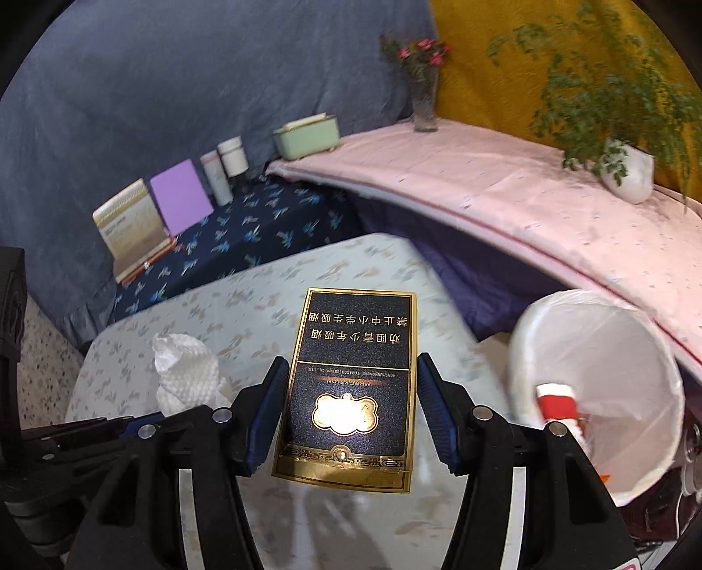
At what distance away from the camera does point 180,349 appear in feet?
0.485

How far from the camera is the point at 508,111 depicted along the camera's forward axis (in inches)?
27.81

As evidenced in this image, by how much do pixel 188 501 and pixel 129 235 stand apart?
83.0 centimetres

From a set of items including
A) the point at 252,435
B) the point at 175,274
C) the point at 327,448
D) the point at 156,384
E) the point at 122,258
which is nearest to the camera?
the point at 252,435

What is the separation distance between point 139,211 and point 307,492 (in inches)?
35.57

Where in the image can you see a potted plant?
[622, 171]

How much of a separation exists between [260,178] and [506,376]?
0.967m

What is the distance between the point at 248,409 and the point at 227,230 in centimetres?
67.2

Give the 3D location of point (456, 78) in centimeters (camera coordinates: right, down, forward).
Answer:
(40.4, -84.4, 75.0)

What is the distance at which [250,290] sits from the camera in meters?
0.382

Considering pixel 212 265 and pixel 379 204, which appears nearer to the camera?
pixel 212 265

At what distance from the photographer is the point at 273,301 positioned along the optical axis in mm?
354

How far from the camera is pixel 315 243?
29.71 inches

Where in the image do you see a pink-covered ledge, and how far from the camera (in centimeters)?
[504,183], 44.3 centimeters

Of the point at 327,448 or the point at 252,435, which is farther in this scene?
the point at 327,448

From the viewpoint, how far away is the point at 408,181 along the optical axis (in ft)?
1.527

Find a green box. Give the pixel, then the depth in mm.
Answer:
[307, 136], 731 mm

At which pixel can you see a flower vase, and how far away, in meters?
(424, 101), 0.819 meters

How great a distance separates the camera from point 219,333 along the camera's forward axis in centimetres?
32.8

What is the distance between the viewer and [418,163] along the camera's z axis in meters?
0.585

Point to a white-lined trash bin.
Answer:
[605,386]

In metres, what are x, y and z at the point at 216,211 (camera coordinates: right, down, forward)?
(-0.454, -0.277, 0.790)
